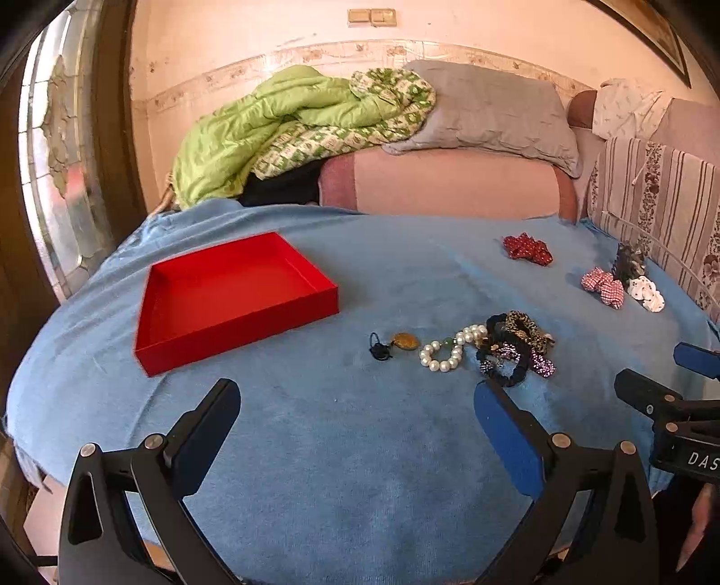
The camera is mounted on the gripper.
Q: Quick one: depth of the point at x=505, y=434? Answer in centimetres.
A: Approx. 7.5cm.
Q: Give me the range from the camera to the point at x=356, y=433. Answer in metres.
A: Approx. 0.187m.
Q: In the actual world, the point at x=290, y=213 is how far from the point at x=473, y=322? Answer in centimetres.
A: Approx. 51.8cm.
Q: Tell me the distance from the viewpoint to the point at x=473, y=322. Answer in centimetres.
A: Approx. 29.8cm.
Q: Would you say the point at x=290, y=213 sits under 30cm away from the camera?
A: No.
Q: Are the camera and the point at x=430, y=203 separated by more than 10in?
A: Yes.
